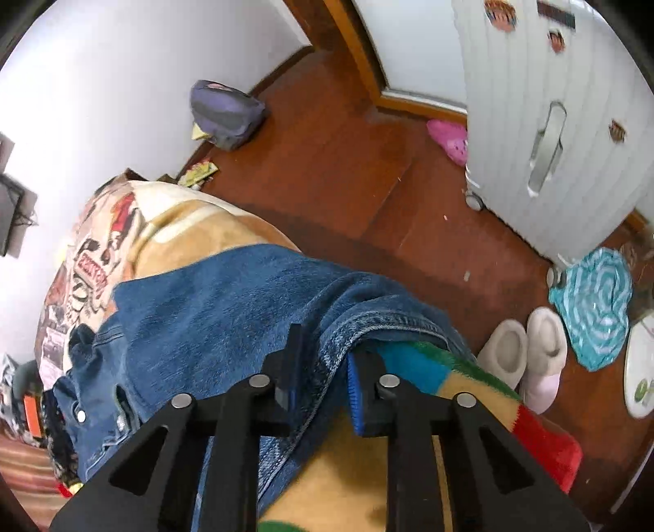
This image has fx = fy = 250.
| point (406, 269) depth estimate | 62.9 centimetres |
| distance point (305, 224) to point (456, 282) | 50.1 centimetres |
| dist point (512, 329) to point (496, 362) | 8.7 centimetres |
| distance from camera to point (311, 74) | 119.3 centimetres |
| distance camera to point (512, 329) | 43.6 centimetres |
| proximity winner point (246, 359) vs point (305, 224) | Point (246, 359) |
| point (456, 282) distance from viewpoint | 56.0 centimetres |
